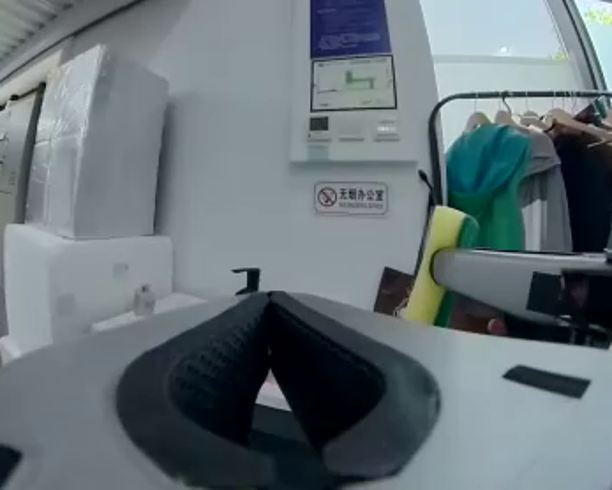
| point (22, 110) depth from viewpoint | 71cm |
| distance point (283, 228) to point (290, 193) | 13cm |
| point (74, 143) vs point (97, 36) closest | Point (74, 143) |
